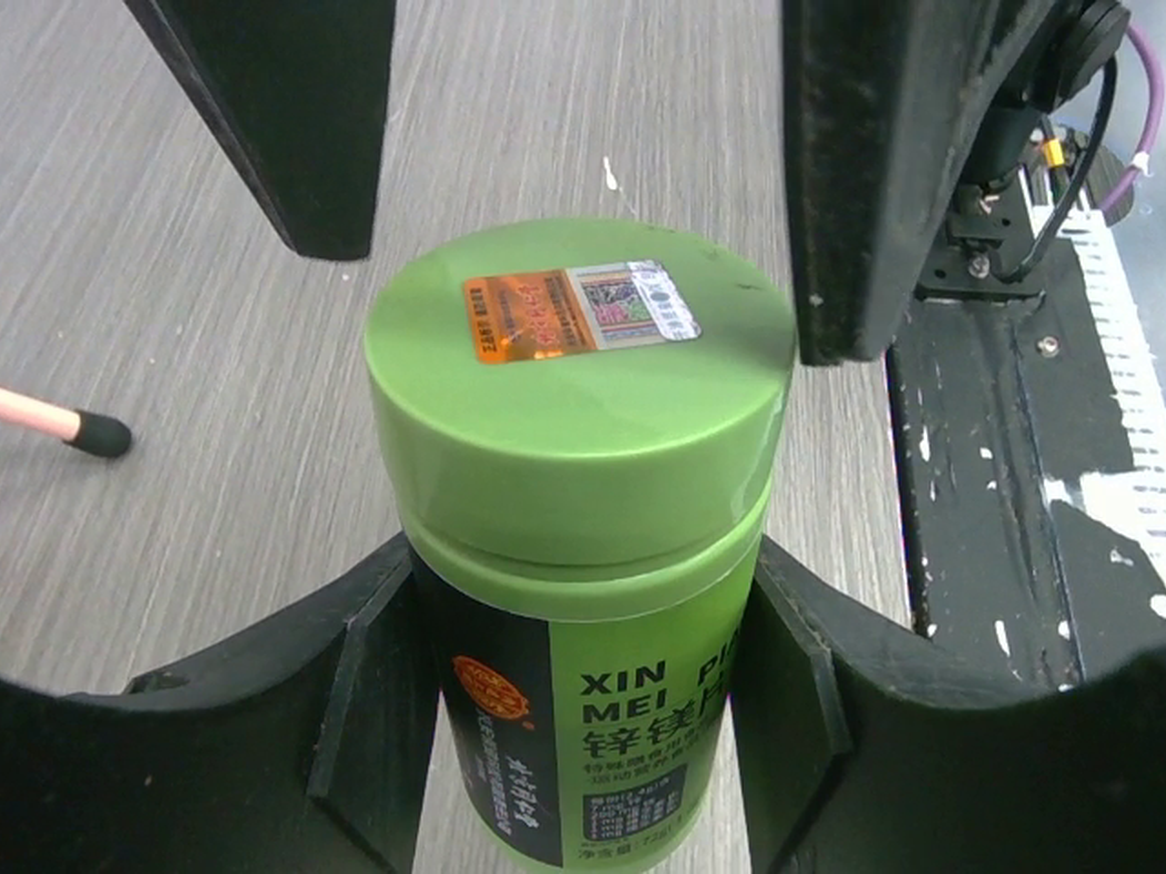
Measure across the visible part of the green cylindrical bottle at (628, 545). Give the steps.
Actual size ≈ 4.1 cm
Opposite edges: (412, 545), (756, 545)
Size in the image = 756 − 412 = 344 px
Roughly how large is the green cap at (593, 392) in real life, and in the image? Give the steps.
Actual size ≈ 4.3 cm
Opposite edges: (372, 392), (786, 392)
Size in the image = 786 − 372 = 414 px
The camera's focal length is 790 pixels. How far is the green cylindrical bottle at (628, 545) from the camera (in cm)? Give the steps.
Depth = focal length × actual size ÷ size in the image = 790 × 4.1 ÷ 344 = 9.4 cm
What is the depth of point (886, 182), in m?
0.064
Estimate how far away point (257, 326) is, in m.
0.420
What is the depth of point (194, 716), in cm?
5.4
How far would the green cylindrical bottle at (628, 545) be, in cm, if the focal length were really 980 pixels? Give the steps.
Depth = focal length × actual size ÷ size in the image = 980 × 4.1 ÷ 344 = 11.7 cm
